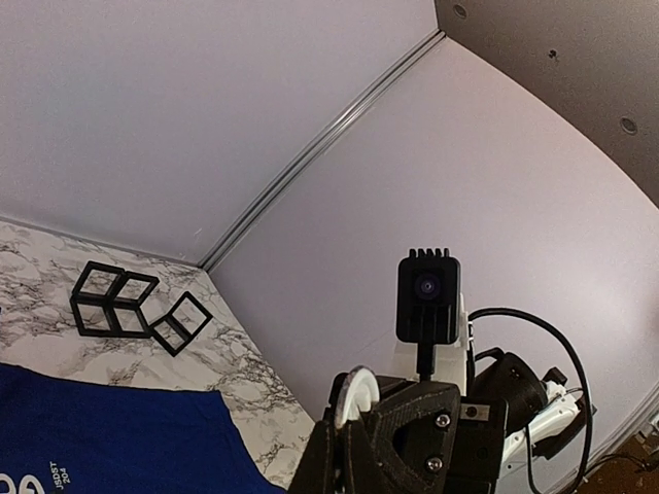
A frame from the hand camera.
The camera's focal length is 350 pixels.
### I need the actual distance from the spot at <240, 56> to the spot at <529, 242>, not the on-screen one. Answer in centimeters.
Roughly 70.2 centimeters.

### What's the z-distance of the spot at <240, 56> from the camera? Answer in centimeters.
Roughly 55.1 centimeters.

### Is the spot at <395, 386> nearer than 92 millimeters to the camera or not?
Nope.

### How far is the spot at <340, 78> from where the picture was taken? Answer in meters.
Roughly 0.766 meters.

